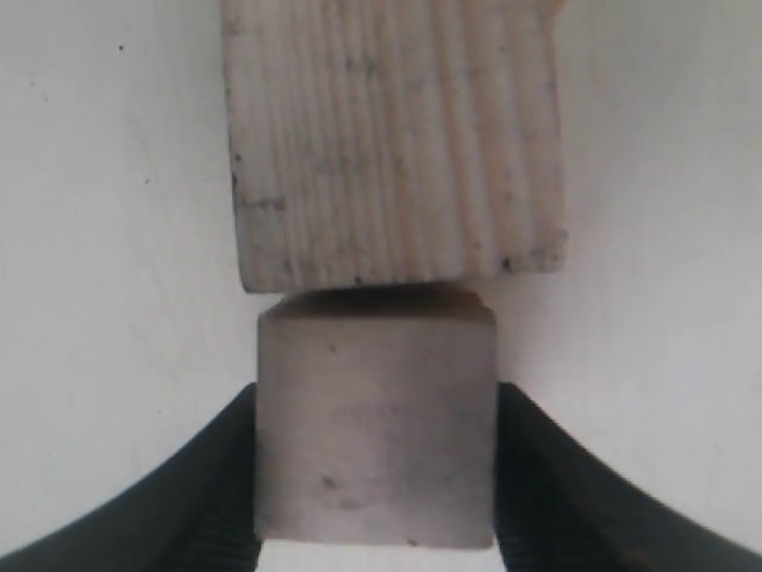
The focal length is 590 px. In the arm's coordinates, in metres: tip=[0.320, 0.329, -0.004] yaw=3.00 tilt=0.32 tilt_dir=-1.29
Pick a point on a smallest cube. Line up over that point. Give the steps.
Smallest cube: pixel (375, 422)
Where the gripper would land: (376, 418)
Gap right in the image ≈ 0.004 m
Gap up in the image ≈ 0.009 m
Image right, in the arm's axes = (cos(yaw), sin(yaw)) = (cos(3.00), sin(3.00)) = (-0.990, 0.141)
Image up, in the arm's axes = (-sin(yaw), cos(yaw)) = (-0.141, -0.990)
Move = gap right × image right + gap up × image up = 0.004 × (-0.990, 0.141) + 0.009 × (-0.141, -0.990) = (-0.005, -0.008) m
Goal = tip + move = (0.320, 0.329) + (-0.005, -0.008) = (0.315, 0.321) m
Length of the move = √((-0.005)² + (-0.008)²) = 0.009 m
Already lined up (within 0.02 m)? 0.009 < 0.02, so yes
